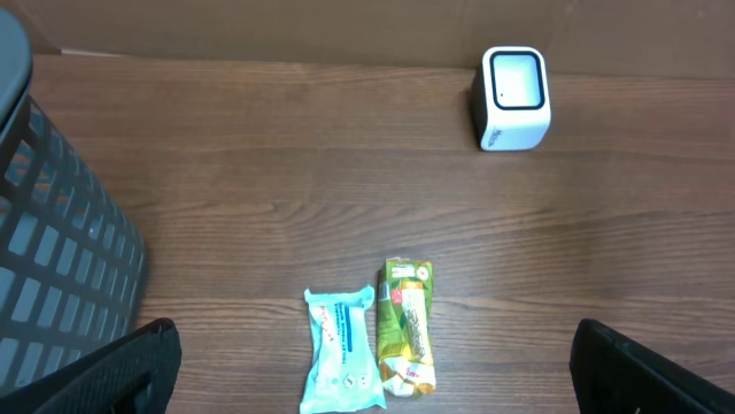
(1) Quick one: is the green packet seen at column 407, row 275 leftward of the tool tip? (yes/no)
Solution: No
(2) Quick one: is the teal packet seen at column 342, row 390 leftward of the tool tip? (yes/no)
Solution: Yes
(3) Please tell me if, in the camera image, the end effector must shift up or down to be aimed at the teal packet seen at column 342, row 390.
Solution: Going by the hand-eye camera, the hand must shift toward the teal packet seen at column 342, row 390 down.
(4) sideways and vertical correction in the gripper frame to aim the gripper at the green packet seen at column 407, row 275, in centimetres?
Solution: Aligning the claw with the green packet seen at column 407, row 275 in the end effector's frame takes 4.0 cm right and 16.8 cm down.
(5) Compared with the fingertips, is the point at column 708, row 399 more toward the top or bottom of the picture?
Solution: The point at column 708, row 399 is closer to the bottom edge than the fingertips.
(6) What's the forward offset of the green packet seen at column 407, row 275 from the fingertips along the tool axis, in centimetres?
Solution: Moving straight along its axis, the tool tip reaches the level of the green packet seen at column 407, row 275 after 25.6 cm.
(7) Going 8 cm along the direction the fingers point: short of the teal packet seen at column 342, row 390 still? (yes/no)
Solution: Yes
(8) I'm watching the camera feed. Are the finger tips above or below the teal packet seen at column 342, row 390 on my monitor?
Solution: The finger tips appear above the teal packet seen at column 342, row 390 in the picture.
